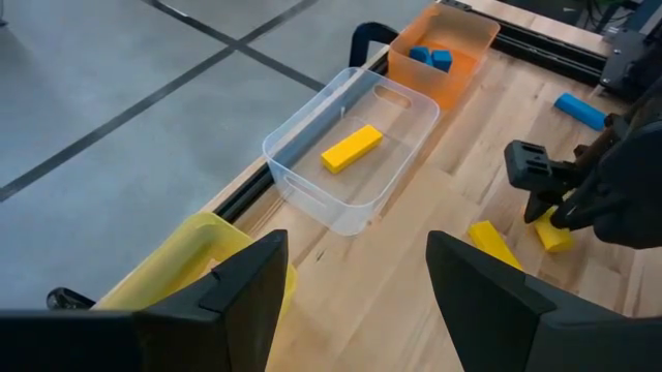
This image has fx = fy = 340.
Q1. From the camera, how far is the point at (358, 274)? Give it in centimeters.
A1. 36.8

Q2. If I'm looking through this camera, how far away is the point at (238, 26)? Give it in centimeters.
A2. 222.4

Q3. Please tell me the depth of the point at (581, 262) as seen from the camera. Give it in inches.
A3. 15.2

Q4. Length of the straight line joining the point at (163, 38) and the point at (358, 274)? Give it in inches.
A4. 91.1

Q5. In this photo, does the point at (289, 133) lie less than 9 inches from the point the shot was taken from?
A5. No

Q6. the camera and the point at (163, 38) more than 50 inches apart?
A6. Yes

